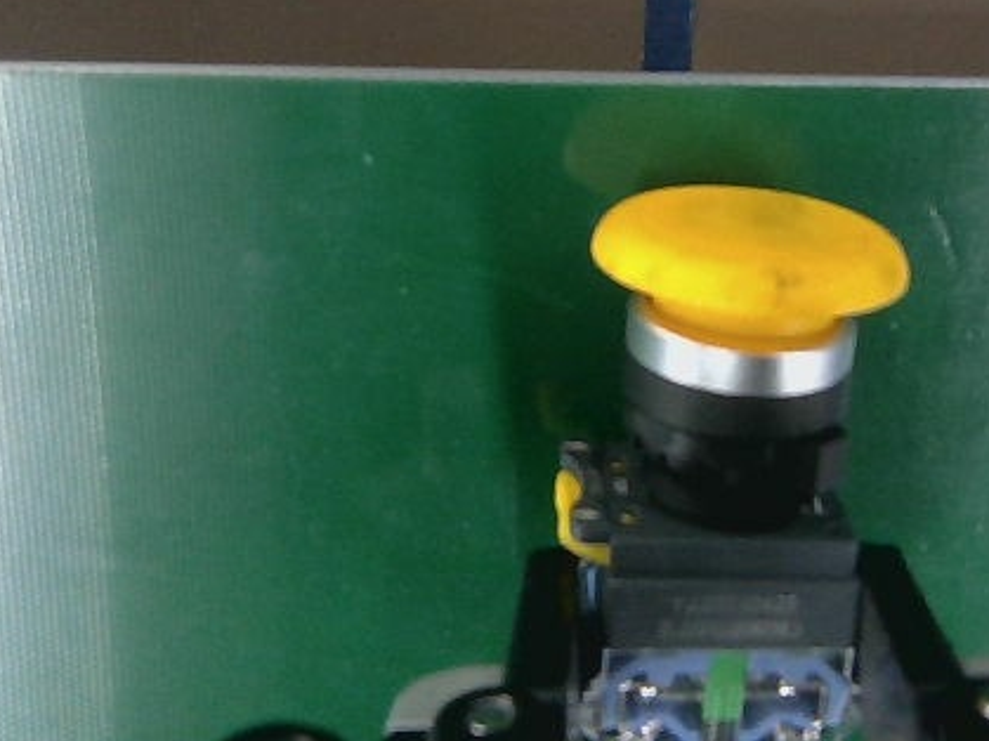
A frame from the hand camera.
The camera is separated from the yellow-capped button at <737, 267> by 13.7 cm.
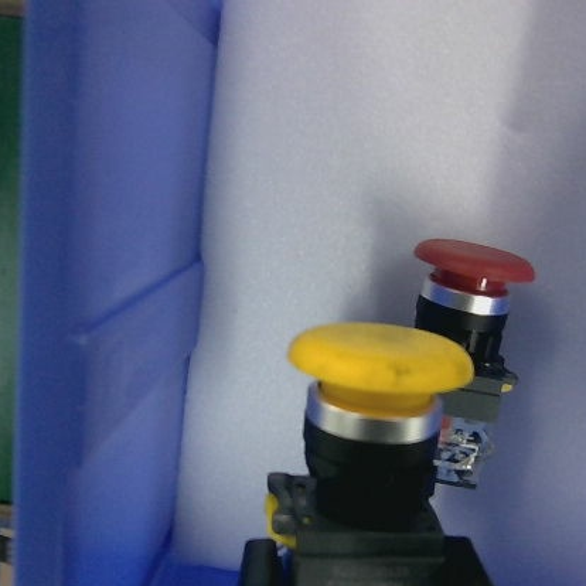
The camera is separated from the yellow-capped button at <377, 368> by 14.1 cm.
